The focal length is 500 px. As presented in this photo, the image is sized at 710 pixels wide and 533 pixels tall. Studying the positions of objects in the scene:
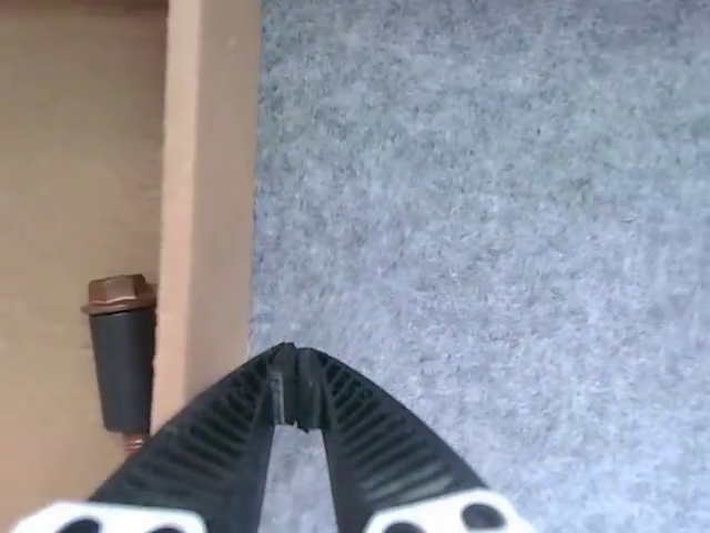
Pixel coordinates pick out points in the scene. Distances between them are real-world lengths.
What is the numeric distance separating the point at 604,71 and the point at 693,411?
0.11m

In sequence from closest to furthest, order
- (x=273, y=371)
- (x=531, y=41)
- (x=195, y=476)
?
(x=195, y=476), (x=273, y=371), (x=531, y=41)

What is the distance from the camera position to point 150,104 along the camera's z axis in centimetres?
16.2

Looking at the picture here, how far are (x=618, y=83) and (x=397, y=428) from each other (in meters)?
0.13

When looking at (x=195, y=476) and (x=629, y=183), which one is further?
(x=629, y=183)

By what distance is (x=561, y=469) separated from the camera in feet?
0.55

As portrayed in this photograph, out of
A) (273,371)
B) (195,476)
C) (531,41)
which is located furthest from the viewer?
(531,41)

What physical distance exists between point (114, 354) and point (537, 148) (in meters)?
0.14

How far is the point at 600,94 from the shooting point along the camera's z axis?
0.531ft

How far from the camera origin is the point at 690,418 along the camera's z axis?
6.53 inches

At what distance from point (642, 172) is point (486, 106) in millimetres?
55

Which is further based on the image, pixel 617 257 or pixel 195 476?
pixel 617 257

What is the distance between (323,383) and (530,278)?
87mm

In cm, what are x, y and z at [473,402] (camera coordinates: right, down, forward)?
(4.1, 4.7, 16.5)

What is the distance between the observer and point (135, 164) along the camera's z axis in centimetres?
16.3

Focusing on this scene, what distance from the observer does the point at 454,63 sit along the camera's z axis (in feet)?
0.53

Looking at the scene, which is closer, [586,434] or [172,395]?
[172,395]

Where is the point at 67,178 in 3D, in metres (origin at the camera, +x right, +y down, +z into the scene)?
(-0.090, -0.025, 0.163)

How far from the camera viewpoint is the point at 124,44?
16.1 cm

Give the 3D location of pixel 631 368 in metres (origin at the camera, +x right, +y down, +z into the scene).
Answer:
(0.092, 0.036, 0.165)

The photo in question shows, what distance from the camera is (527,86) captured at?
162 millimetres

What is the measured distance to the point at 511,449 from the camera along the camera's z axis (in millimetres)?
166

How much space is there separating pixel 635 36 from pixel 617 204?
54mm
